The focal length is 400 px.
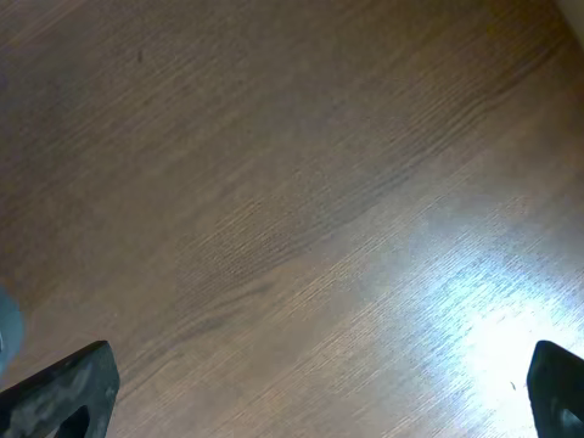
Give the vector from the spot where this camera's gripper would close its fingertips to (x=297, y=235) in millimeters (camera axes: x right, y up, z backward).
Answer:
(-3, 20, -256)

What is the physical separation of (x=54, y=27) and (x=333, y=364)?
367mm

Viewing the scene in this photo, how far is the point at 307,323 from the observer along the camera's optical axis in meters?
0.35

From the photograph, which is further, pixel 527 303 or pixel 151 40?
pixel 527 303

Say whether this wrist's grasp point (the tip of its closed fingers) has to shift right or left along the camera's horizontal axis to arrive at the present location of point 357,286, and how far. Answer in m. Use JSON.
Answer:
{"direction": "right", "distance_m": 0.051}

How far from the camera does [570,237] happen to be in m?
0.36

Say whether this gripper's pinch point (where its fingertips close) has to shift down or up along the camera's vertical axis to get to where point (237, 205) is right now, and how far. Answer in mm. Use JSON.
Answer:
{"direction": "up", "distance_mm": 47}

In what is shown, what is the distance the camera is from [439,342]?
0.36 m

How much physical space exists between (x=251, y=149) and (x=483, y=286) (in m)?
0.25

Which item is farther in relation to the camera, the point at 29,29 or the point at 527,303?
the point at 527,303

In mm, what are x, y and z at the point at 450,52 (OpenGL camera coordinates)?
(145, 152, -348)

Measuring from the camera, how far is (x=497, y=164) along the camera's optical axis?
35.6 centimetres

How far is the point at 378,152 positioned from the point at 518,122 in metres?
0.14

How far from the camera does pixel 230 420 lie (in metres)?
0.36

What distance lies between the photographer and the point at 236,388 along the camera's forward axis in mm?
355

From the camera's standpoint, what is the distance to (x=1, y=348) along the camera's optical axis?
0.30 meters

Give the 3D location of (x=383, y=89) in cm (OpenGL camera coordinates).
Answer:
(8.3, 11.6, -34.7)

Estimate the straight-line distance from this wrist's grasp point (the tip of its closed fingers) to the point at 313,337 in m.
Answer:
0.27

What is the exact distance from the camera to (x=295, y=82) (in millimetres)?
342

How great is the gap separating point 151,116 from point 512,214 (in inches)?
13.30

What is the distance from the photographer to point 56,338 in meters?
0.34

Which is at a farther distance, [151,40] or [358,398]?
[358,398]

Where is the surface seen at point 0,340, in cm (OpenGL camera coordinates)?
(-20.6, -8.6, -29.9)

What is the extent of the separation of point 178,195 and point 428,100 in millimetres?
237

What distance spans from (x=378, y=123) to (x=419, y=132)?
0.04 meters
